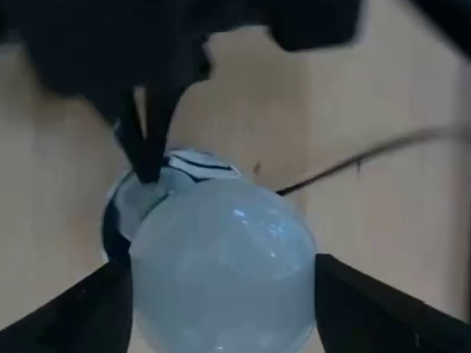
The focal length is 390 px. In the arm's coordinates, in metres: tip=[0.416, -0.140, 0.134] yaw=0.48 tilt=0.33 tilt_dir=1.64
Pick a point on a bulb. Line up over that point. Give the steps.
Bulb: at (222, 277)
Spot straight below the gripper: (220, 266)
Gap right in the image ≈ -0.002 m
Gap up in the image ≈ -0.001 m
Image right, in the arm's axes = (cos(yaw), sin(yaw)) = (cos(0.48), sin(0.48)) = (0.887, 0.462)
Image up, in the arm's axes = (-sin(yaw), cos(yaw)) = (-0.462, 0.887)
Move = gap right × image right + gap up × image up = -0.002 × (0.887, 0.462) + (-0.001) × (-0.462, 0.887) = (-0.001, -0.002) m
Target = tip + move = (0.416, -0.140) + (-0.001, -0.002) = (0.415, -0.142) m
Length of the move = √((-0.001)² + (-0.002)²) = 0.002 m
Lined up before moving (within 0.02 m)? 0.002 < 0.02, so yes
